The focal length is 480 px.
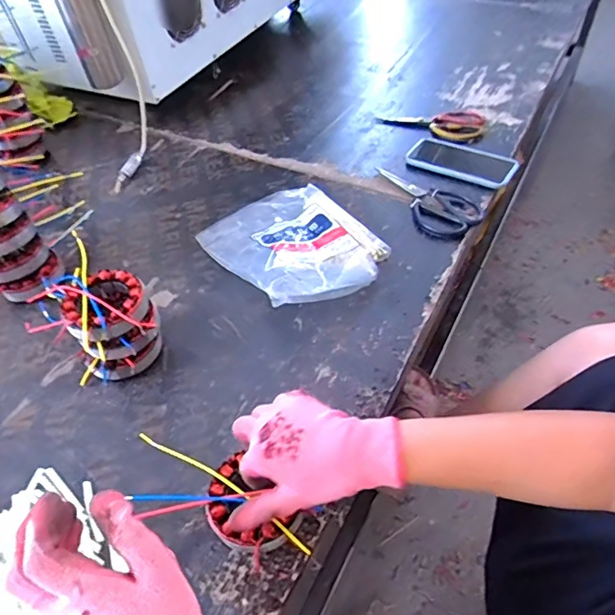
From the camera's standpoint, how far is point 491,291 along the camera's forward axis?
1296 millimetres

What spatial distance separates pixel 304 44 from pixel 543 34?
0.550m

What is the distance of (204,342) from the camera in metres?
0.582

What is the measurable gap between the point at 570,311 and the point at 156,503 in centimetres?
115.7

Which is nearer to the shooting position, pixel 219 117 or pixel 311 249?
pixel 311 249

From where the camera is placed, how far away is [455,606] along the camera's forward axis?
858 millimetres

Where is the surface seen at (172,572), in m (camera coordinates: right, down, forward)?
(-0.086, 0.169, 0.304)

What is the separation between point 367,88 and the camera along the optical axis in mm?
1005

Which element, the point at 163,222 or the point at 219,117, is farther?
the point at 219,117

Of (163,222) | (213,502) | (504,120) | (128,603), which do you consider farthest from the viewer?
(504,120)

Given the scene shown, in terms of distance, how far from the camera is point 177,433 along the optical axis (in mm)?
501

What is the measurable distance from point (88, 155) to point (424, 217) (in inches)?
24.59

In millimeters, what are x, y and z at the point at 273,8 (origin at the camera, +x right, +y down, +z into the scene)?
(-81, -711, 1136)

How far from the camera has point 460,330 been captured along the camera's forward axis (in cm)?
122.6

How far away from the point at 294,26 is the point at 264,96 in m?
0.417

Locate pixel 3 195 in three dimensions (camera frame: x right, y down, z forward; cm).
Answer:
(-37.6, -13.9, 59.2)

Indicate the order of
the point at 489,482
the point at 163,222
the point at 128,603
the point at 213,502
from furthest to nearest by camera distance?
the point at 163,222, the point at 213,502, the point at 489,482, the point at 128,603

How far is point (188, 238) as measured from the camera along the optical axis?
0.711m

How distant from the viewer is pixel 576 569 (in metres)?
0.483

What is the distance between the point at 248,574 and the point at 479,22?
1263mm

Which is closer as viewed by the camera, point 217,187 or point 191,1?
point 217,187

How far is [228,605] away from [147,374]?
26.1 cm

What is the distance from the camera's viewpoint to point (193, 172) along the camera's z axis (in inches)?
32.27
